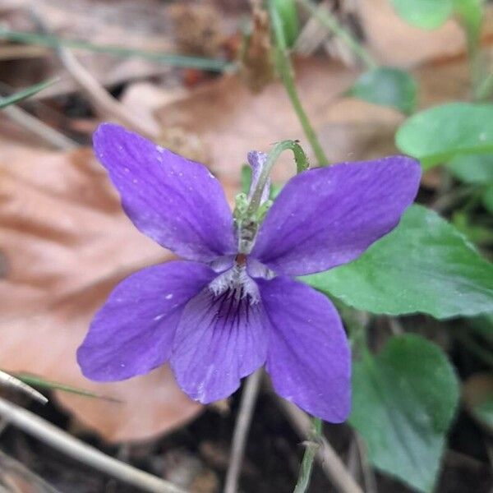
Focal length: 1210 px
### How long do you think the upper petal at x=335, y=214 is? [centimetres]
1.1 cm

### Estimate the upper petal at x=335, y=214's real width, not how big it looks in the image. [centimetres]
0.5 cm

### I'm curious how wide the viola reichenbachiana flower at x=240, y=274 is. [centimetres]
2.0 cm

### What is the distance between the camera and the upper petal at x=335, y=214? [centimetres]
6.8 cm

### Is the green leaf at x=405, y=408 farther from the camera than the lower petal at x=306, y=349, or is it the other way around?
the green leaf

